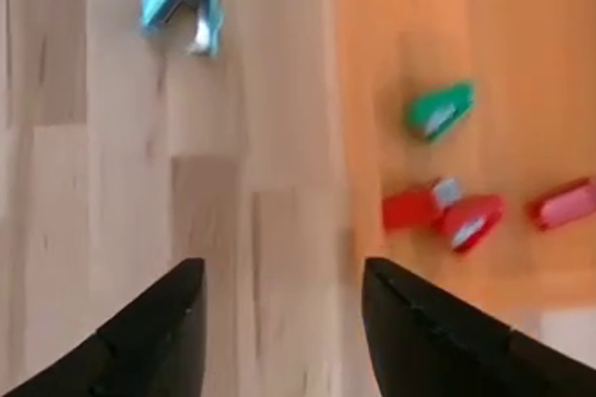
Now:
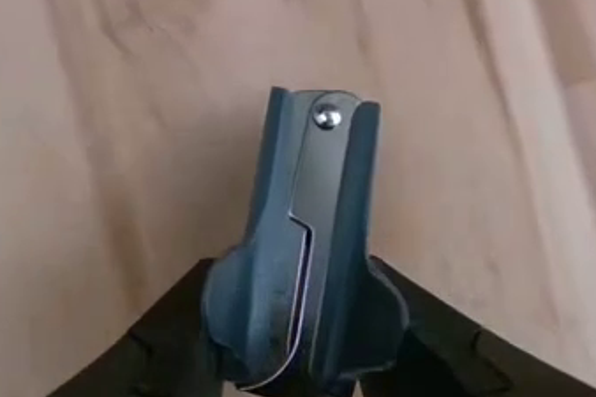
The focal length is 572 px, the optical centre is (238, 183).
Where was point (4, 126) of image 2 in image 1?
out of view
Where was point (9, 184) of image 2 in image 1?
out of view
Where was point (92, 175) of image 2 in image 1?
out of view
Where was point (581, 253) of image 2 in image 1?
out of view
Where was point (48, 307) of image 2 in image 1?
out of view
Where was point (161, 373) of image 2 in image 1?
on the gripper
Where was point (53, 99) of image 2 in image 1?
out of view
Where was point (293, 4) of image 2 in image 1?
out of view
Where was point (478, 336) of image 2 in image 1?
on the gripper
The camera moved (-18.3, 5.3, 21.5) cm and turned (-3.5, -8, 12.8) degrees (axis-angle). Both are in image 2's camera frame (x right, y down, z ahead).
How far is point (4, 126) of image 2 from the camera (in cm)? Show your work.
Same point in image 1: out of view, so can't triangulate
Depth by eye: about 12.1 cm
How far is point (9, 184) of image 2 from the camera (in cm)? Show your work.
Same point in image 1: out of view, so can't triangulate
Depth by eye: about 12.0 cm
